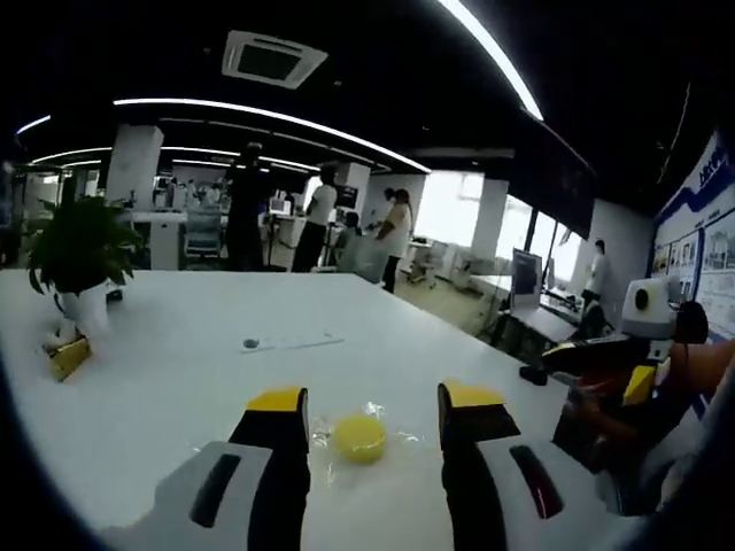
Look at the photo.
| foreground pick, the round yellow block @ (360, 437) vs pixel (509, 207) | the round yellow block @ (360, 437) |
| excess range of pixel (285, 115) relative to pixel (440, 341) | 2.5 m |
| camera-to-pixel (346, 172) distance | 6.3 m |
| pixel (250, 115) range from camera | 3.6 m |
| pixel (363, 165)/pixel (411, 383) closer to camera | pixel (411, 383) |
